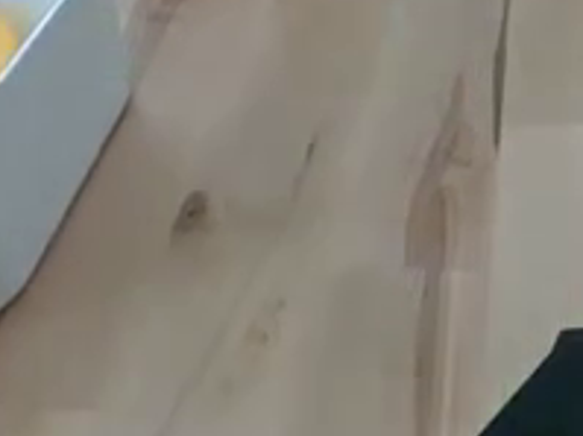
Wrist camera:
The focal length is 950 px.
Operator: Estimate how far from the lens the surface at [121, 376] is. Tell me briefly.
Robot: 23.7 cm from the camera.
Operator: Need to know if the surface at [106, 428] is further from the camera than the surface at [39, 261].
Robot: No.
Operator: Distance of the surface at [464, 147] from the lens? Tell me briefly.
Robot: Depth: 28.1 cm.
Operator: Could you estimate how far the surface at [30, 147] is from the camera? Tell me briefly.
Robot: Roughly 25.9 cm from the viewpoint.
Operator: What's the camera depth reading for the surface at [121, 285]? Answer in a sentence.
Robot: Its depth is about 26.1 cm.
